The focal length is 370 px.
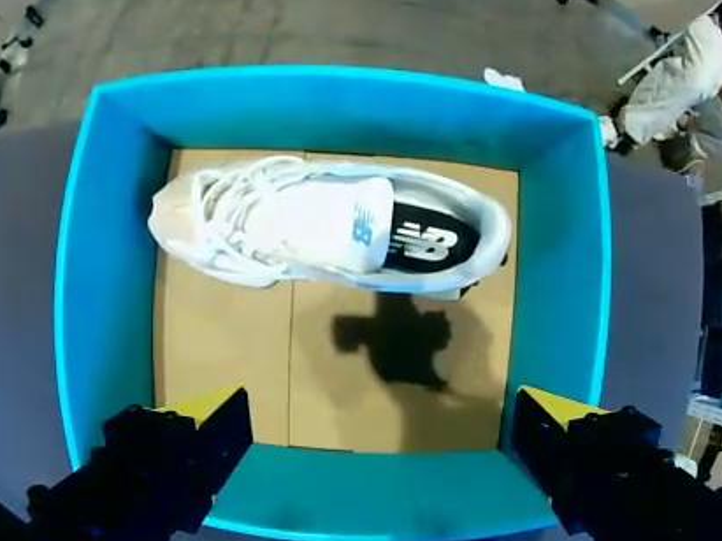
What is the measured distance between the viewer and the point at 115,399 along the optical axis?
25.7 centimetres

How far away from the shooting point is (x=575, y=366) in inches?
8.80

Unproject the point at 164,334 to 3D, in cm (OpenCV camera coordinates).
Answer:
(-19.6, 6.4, 32.7)

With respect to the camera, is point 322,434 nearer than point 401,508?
No

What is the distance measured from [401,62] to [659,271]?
3.599 ft

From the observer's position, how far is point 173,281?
329 mm

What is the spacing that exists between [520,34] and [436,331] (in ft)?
4.664

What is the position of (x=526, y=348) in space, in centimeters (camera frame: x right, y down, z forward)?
(14.7, 7.2, 30.4)

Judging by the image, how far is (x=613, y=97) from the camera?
46.24 inches

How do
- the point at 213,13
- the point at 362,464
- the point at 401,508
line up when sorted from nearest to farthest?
the point at 401,508 < the point at 362,464 < the point at 213,13

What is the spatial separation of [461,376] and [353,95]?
0.261m

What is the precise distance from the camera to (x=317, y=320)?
33.1 centimetres

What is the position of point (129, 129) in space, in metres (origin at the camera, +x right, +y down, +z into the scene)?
(-0.198, -0.116, 0.251)

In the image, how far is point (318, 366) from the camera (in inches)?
12.95

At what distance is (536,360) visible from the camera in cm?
28.2

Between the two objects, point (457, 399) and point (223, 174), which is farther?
point (457, 399)

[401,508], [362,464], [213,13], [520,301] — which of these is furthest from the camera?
[213,13]

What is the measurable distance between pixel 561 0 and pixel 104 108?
1834 millimetres

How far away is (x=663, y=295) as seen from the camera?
0.345 m

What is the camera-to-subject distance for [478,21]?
3.802 ft

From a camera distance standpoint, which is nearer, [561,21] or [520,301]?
[520,301]

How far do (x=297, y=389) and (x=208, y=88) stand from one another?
263 millimetres

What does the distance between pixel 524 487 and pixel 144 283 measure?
383 mm
